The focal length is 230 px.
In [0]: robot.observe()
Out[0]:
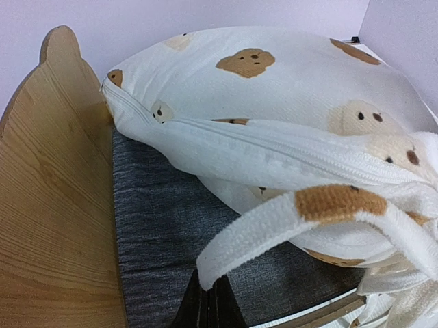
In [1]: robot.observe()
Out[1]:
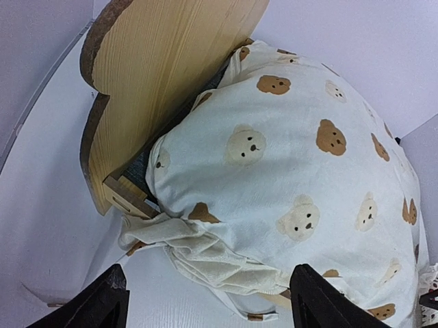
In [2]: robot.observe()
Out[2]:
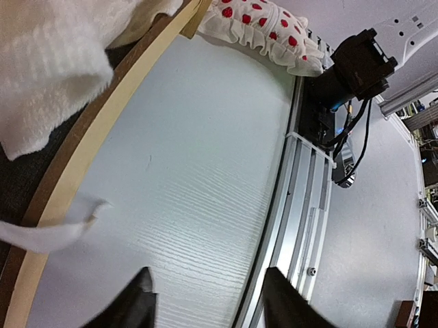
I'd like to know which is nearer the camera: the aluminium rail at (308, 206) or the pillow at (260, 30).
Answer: The aluminium rail
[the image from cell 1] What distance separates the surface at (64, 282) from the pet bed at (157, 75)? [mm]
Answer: 255 millimetres
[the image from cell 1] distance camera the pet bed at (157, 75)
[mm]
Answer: 158 millimetres
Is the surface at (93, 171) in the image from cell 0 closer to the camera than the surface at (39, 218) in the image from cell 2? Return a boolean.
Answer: False
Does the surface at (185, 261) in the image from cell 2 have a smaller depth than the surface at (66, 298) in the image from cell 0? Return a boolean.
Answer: False
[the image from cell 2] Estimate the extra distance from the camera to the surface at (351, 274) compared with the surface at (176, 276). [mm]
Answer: 79 millimetres
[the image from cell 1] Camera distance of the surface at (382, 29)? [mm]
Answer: 387 millimetres
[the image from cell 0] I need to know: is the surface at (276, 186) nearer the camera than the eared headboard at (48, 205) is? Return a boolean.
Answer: True
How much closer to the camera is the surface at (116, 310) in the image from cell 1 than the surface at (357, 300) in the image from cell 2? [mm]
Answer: 192 millimetres
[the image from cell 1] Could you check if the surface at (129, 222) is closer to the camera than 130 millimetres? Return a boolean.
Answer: False
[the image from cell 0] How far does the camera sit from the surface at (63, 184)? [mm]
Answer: 173 millimetres
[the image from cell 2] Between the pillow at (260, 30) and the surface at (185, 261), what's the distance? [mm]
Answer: 346 millimetres
